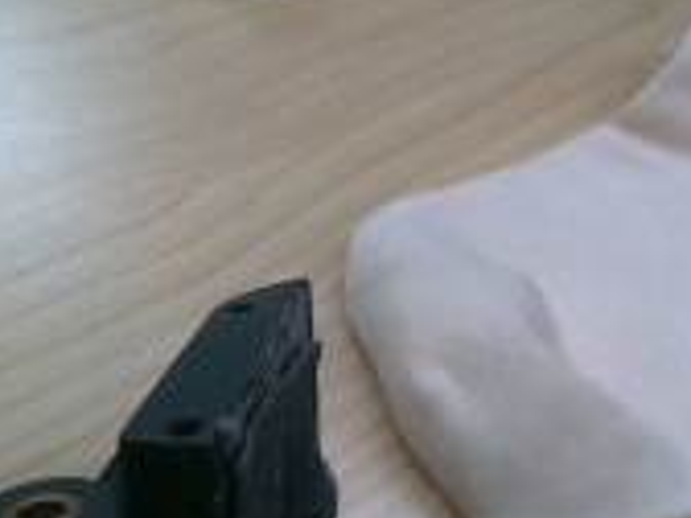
quick q: the spot at column 294, row 150 under 11 cm from the cam? No
Q: distance between the spot at column 442, row 376 and the spot at column 384, row 22? [cm] Just the number. 12.5
How far into the scene is the spot at column 520, row 71, counting from the camera? [cm] Just the number. 23.1
Check whether the spot at column 442, row 376 lies at a greater depth than the spot at column 302, row 347. Yes
Calculate the distance from the spot at column 536, row 154 to the spot at column 627, row 137. [cm] Just the number. 2.6
How far is the spot at column 294, row 150 located from the spot at column 520, row 71? [cm] Just the number. 6.8
Quick one: depth of the spot at column 384, row 22? [cm] Just the number. 24.2
how far away is the spot at column 536, row 154 from the camera in this shot
[cm] Just the number. 20.6
